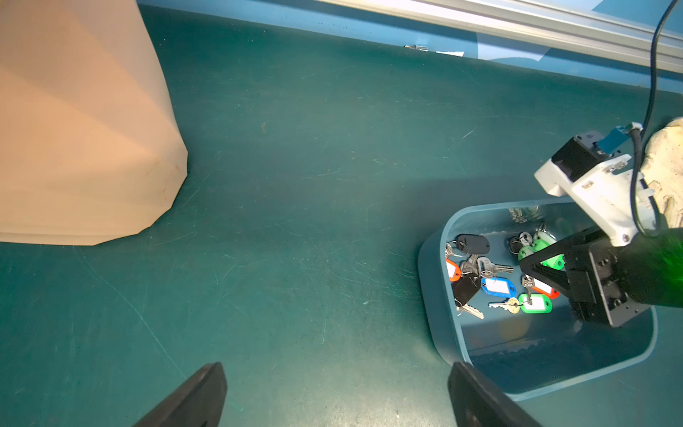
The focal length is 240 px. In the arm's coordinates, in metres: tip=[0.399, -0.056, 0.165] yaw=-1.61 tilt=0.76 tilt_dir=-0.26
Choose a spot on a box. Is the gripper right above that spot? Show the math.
Box: pixel (435, 296)
Spot straight below the gripper: (307, 321)
Gap right in the image ~ 0.123 m
Gap up in the image ~ 0.023 m
Image right, in the arm's axes = (cos(yaw), sin(yaw)) = (cos(-1.61), sin(-1.61)) = (-0.039, -0.999)
Image up, in the arm's axes = (-sin(yaw), cos(yaw)) = (0.999, -0.039)
Move = gap right * image right + gap up * image up = 0.123 * (-0.039, -0.999) + 0.023 * (0.999, -0.039) = (0.018, -0.124) m
Goal = tip + move = (0.399, -0.056) + (0.018, -0.124) = (0.417, -0.180) m
Length of the move = sqrt(0.018**2 + (-0.124)**2) = 0.125 m
Lined up (within 0.02 m)? 0.125 >= 0.02, so no
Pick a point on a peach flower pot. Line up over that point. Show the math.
Peach flower pot: pixel (81, 129)
Spot straight below the gripper: (307, 321)
Gap right in the image ~ -0.119 m
Gap up in the image ~ 0.095 m
Image right, in the arm's axes = (cos(yaw), sin(yaw)) = (cos(-1.61), sin(-1.61)) = (-0.039, -0.999)
Image up, in the arm's axes = (-sin(yaw), cos(yaw)) = (0.999, -0.039)
Move = gap right * image right + gap up * image up = -0.119 * (-0.039, -0.999) + 0.095 * (0.999, -0.039) = (0.100, 0.115) m
Goal = tip + move = (0.399, -0.056) + (0.100, 0.115) = (0.499, 0.059) m
Length of the move = sqrt(0.100**2 + 0.115**2) = 0.152 m
Lined up to begin with (within 0.02 m)? 0.152 >= 0.02, so no
